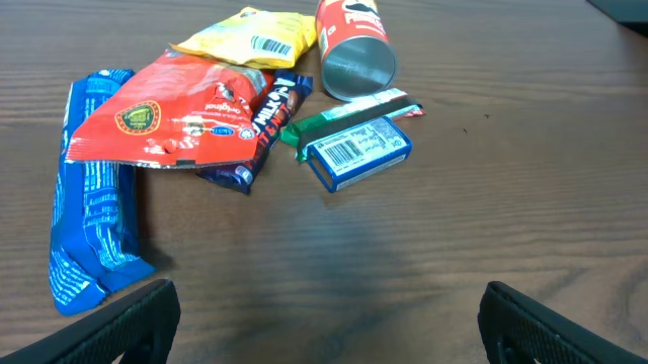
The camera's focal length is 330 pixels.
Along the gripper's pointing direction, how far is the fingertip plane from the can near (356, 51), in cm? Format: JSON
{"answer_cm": 22.9}

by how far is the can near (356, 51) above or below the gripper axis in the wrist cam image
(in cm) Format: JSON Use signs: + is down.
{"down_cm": -5.0}

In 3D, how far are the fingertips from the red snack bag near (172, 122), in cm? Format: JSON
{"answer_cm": 17.2}

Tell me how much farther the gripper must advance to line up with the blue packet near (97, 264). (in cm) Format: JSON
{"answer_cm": 6.8}

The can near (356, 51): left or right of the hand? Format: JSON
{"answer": "right"}

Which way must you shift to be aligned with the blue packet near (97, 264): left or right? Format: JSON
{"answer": "left"}

